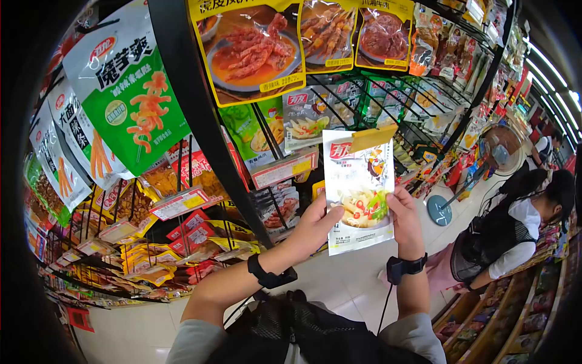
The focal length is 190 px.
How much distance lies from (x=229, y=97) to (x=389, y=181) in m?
0.35

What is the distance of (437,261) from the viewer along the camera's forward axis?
0.98 meters

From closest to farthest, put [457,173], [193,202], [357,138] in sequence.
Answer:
1. [193,202]
2. [357,138]
3. [457,173]

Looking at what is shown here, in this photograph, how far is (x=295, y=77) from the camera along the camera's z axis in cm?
29.2

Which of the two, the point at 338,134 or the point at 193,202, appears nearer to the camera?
the point at 193,202

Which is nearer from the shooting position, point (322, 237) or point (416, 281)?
point (322, 237)

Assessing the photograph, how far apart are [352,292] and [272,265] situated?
4.511 feet

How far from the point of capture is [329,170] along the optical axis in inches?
12.59

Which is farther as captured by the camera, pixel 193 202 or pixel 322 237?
pixel 322 237

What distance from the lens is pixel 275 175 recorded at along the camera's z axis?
0.26m

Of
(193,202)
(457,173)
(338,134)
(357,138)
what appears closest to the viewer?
(193,202)

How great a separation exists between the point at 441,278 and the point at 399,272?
3.536 ft

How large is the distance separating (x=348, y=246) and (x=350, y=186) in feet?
0.38

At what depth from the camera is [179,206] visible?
8.65 inches

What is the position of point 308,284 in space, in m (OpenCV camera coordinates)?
(0.024, 0.813, 1.351)

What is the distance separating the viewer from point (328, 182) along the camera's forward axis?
322 millimetres

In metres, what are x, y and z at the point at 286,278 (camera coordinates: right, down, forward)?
(-0.040, 0.191, 0.342)

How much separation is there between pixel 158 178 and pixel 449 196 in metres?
2.74

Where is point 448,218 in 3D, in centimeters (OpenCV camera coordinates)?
(182.3, 45.4, 184.6)

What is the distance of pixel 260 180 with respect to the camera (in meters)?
0.26

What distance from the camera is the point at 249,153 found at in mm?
535

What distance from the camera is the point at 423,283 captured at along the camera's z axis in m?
0.33

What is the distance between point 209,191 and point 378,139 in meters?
0.43
